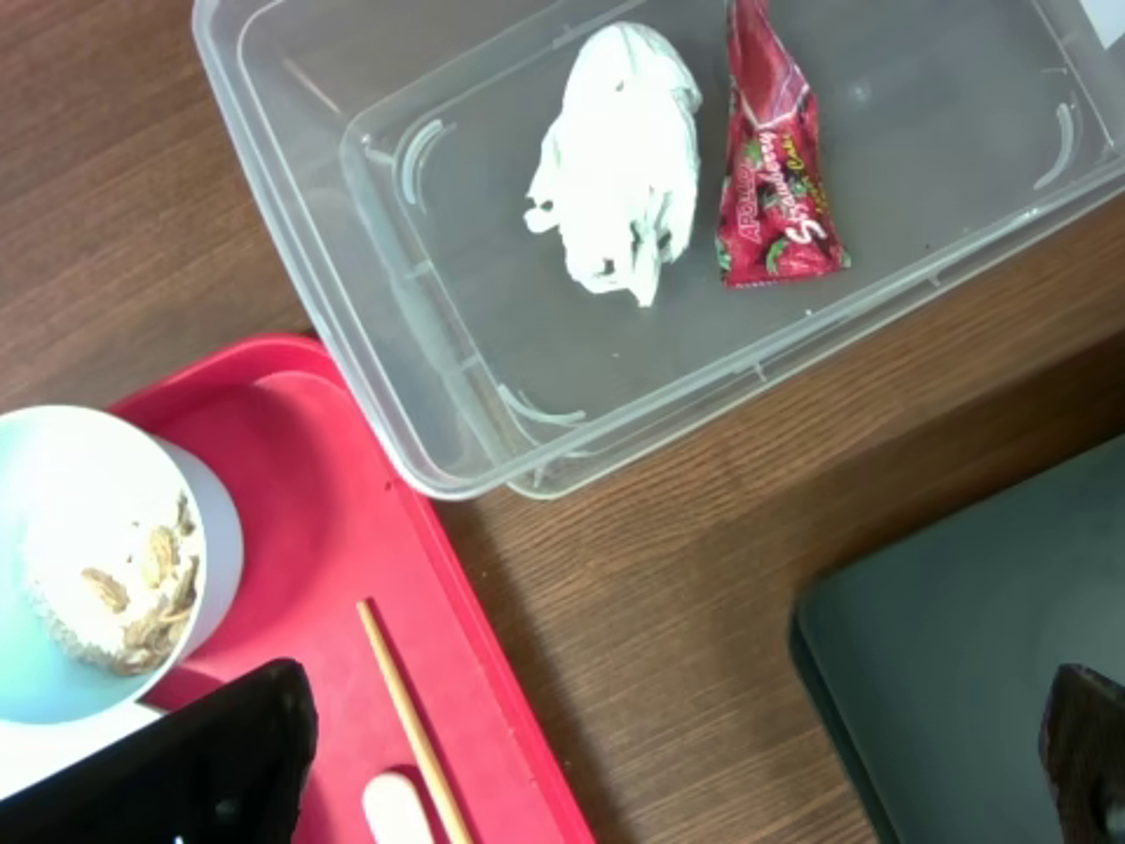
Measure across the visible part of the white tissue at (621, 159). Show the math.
Physical size ~ 6.4 cm
Edges: (544, 137), (697, 181)
Size in the image = sqrt((697 - 544)**2 + (181 - 137)**2) = 159 px
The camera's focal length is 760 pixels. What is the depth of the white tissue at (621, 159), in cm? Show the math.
Depth = focal length * physical size / size in the image = 760 * 6.4 / 159 = 30.6 cm
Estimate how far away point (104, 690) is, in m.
0.30
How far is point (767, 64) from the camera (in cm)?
31.5
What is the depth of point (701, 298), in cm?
32.6
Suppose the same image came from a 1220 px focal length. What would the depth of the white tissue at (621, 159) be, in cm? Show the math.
Depth = focal length * physical size / size in the image = 1220 * 6.4 / 159 = 49.1 cm
